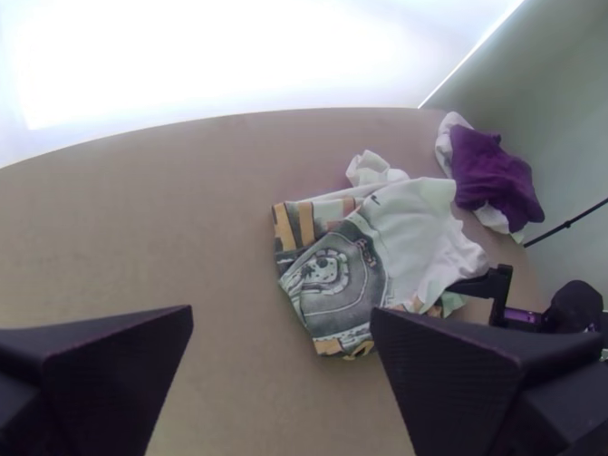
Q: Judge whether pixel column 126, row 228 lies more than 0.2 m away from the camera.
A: Yes
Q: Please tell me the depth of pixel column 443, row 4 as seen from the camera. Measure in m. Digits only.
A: 0.620
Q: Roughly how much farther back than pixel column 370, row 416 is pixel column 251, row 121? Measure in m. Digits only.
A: 0.116
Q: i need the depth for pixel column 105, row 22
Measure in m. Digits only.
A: 0.360
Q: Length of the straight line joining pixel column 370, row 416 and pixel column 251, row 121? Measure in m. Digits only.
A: 0.432
